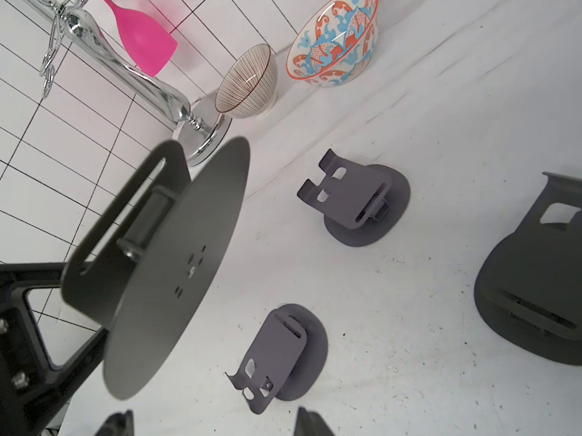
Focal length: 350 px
the surface at (228, 4) z distance from camera ... 0.601 meters
spatial distance the surface at (515, 280) to the surface at (351, 89) ... 0.289 meters
viewer distance to the surface at (515, 280) ... 0.256 meters
